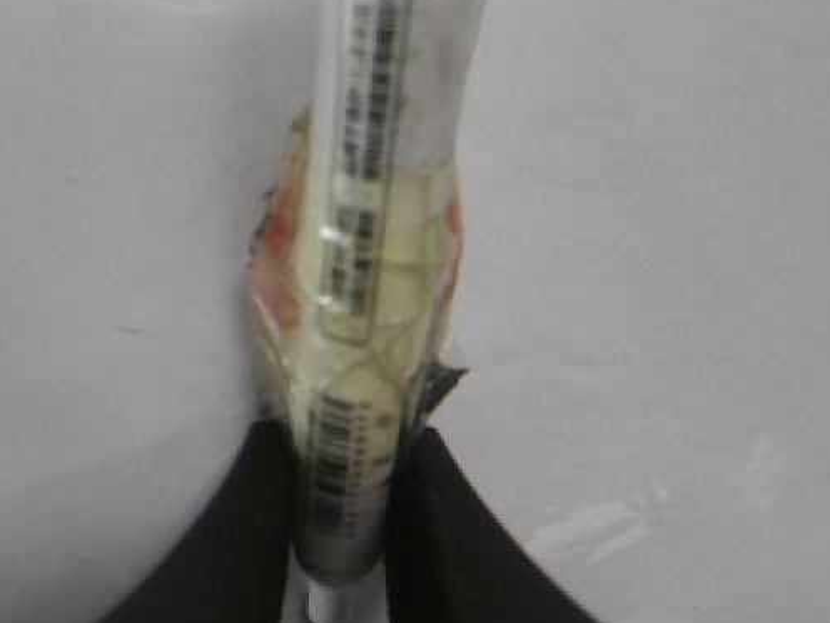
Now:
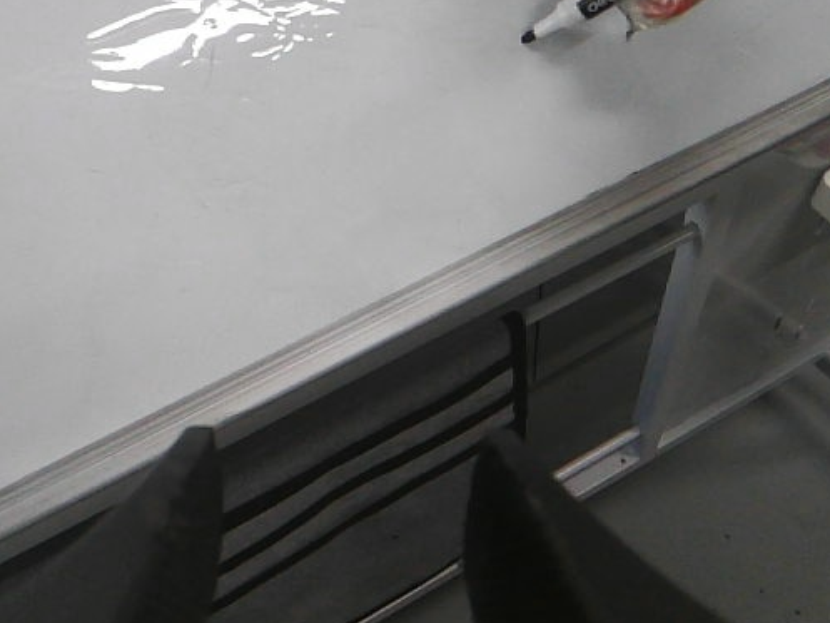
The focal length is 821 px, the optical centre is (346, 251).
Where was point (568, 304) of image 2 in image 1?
out of view
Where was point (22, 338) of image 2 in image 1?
out of view
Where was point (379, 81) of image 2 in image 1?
out of view
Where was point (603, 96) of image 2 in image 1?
out of view
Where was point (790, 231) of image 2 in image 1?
out of view
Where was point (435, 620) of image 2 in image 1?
out of view
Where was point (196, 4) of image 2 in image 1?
out of view
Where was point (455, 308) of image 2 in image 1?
out of view
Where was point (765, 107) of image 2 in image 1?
out of view
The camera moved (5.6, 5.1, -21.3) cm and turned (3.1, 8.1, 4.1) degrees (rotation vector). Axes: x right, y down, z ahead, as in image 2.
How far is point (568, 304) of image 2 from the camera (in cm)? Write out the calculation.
Same point in image 1: out of view, so can't triangulate
Depth by eye: about 52.1 cm
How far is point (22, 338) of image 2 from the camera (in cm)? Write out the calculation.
Same point in image 1: out of view, so can't triangulate
Depth by eye: about 32.4 cm
